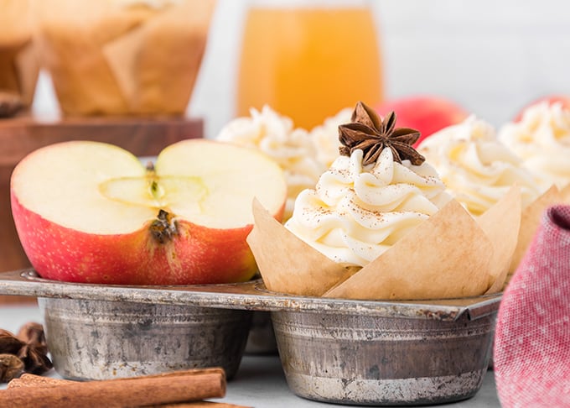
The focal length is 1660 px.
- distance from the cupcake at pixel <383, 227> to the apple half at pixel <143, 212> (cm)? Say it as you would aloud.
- eight centimetres
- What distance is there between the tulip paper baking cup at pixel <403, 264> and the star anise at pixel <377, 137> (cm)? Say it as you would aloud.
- five centimetres
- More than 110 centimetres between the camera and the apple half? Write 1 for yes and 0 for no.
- 0
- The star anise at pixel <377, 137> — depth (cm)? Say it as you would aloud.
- forty-eight centimetres
